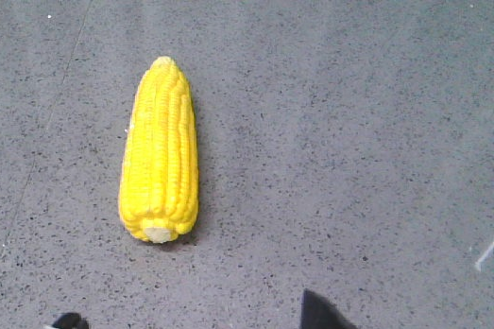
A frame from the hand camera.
Is the width of the corn under 0.07 m?
A: No B: Yes

B: Yes

Which horizontal direction must the corn itself travel to be centred in the picture?
A: right B: left

A: right

